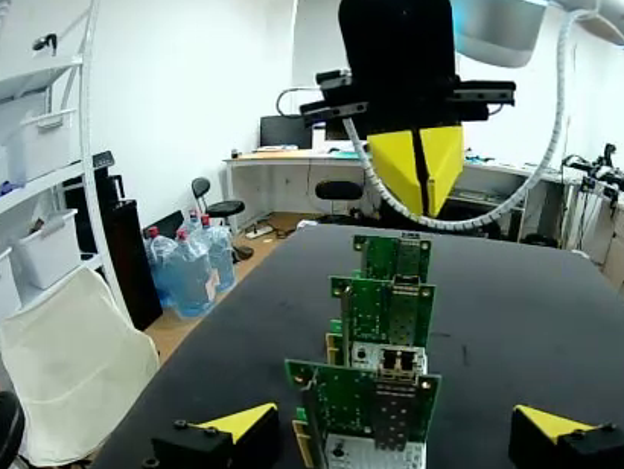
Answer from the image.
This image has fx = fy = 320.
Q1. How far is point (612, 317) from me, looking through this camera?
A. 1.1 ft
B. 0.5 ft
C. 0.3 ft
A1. A

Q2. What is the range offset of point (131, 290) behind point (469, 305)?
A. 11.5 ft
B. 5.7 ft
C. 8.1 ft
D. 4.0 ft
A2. D

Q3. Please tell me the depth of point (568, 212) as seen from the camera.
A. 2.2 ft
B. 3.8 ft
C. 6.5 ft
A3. C

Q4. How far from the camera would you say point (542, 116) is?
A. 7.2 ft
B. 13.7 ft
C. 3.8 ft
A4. A

